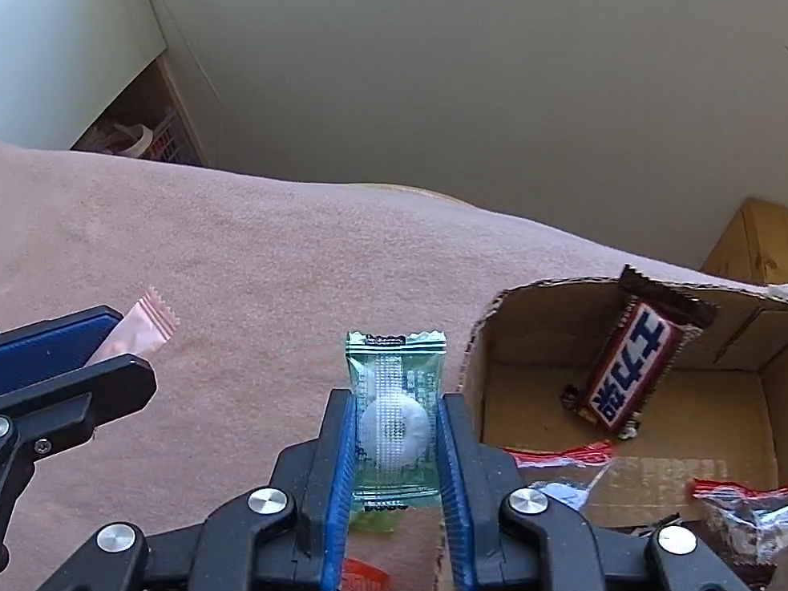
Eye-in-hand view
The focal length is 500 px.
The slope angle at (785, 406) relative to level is 84°.
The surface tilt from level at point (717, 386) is 3°.
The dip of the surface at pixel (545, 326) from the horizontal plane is 84°.
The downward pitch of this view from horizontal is 58°.
